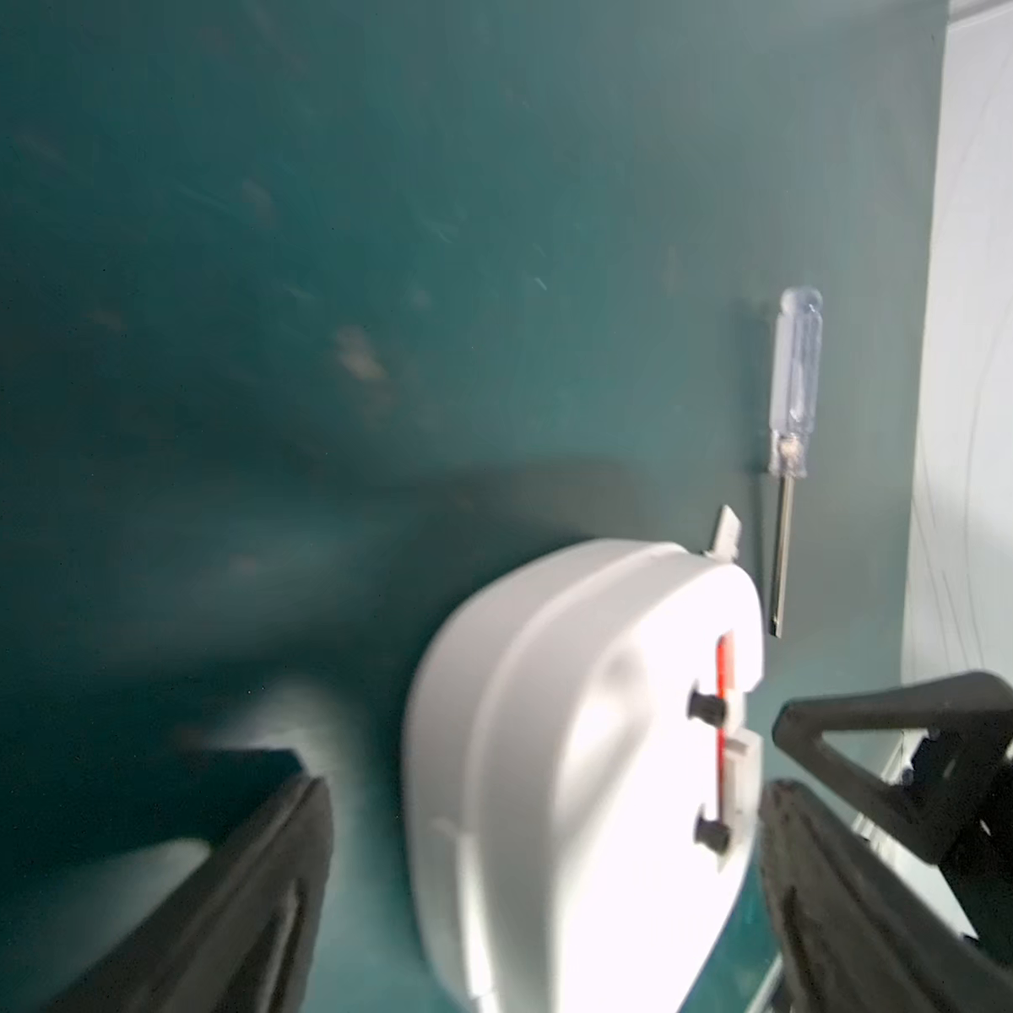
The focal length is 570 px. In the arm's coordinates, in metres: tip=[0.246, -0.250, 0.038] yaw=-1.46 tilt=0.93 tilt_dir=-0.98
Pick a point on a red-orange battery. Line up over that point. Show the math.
Red-orange battery: pixel (723, 691)
Going straight down, the gripper lands at: (547, 813)
Gap right in the picture ≈ 0.067 m
Gap up in the picture ≈ -0.002 m
Picture right, in the arm's axes = (cos(yaw), sin(yaw)) = (cos(-1.46), sin(-1.46)) = (0.111, -0.994)
Picture up, in the arm's axes = (-sin(yaw), cos(yaw)) = (0.994, 0.111)
Move = gap right × picture right + gap up × picture up = 0.067 × (0.111, -0.994) + (-0.002) × (0.994, 0.111) = (0.005, -0.067) m
Target = tip + move = (0.246, -0.250) + (0.005, -0.067) = (0.251, -0.317) m
Length of the move = √(0.005² + (-0.067)²) = 0.067 m
Lined up to begin with (within 0.02 m)? 0.067 ≥ 0.02, so no
